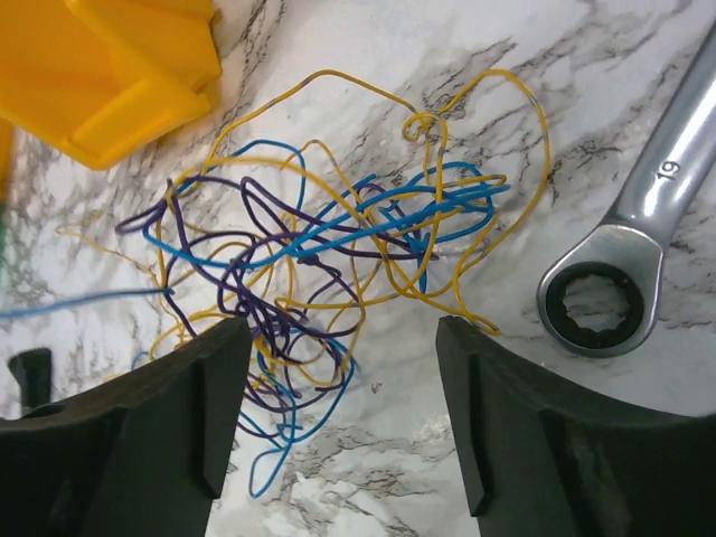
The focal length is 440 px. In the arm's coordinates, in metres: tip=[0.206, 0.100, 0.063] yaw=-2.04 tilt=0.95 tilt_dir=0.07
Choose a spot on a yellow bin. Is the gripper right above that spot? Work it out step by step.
Yellow bin: pixel (103, 75)
Going straight down, the gripper lands at: (418, 305)
Offset right in the image ≈ -0.223 m
Offset up in the image ≈ 0.138 m
Image right, in the arm's axes = (cos(yaw), sin(yaw)) = (cos(-2.04), sin(-2.04)) = (-0.452, -0.892)
Image up, in the arm's axes = (-sin(yaw), cos(yaw)) = (0.892, -0.452)
Move = offset right * image right + offset up * image up = -0.223 * (-0.452, -0.892) + 0.138 * (0.892, -0.452) = (0.224, 0.137) m
Goal = tip + move = (0.206, 0.100) + (0.224, 0.137) = (0.430, 0.237) m
Distance to move = sqrt(0.224^2 + 0.137^2) = 0.263 m
Lined up (within 0.02 m)? 0.263 >= 0.02, so no
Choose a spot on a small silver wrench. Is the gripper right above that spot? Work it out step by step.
Small silver wrench: pixel (624, 248)
Going straight down, the gripper lands at: (418, 305)
Offset right in the image ≈ 0.077 m
Offset up in the image ≈ 0.027 m
Image right, in the arm's axes = (cos(yaw), sin(yaw)) = (cos(-2.04), sin(-2.04)) = (-0.452, -0.892)
Image up, in the arm's axes = (-sin(yaw), cos(yaw)) = (0.892, -0.452)
Move = offset right * image right + offset up * image up = 0.077 * (-0.452, -0.892) + 0.027 * (0.892, -0.452) = (-0.011, -0.081) m
Goal = tip + move = (0.206, 0.100) + (-0.011, -0.081) = (0.195, 0.019) m
Distance to move = sqrt((-0.011)^2 + (-0.081)^2) = 0.082 m
Lined up (within 0.02 m)? 0.082 >= 0.02, so no
